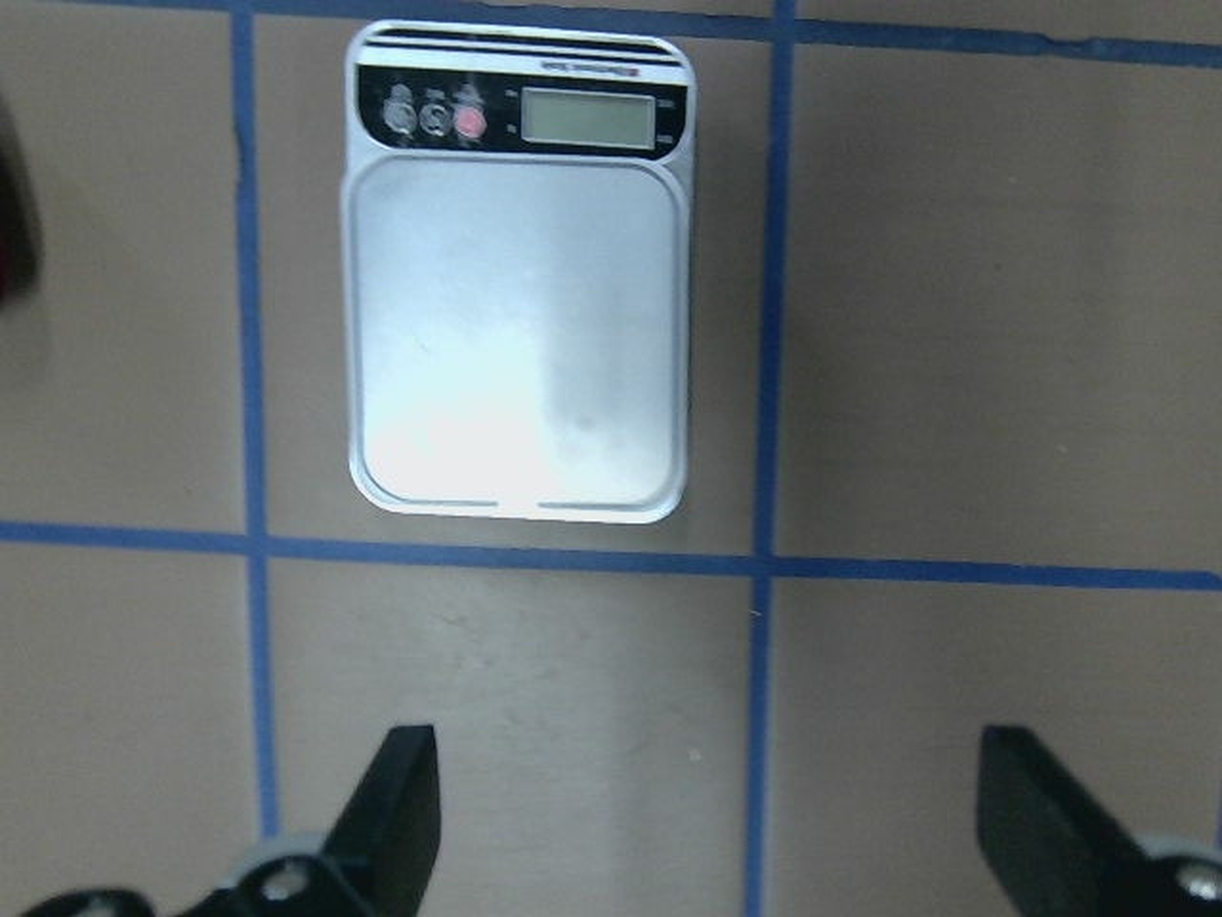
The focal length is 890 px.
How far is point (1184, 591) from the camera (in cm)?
44.3
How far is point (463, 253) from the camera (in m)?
0.38
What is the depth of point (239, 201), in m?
0.40
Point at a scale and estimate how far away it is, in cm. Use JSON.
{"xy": [524, 157], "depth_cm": 36.8}
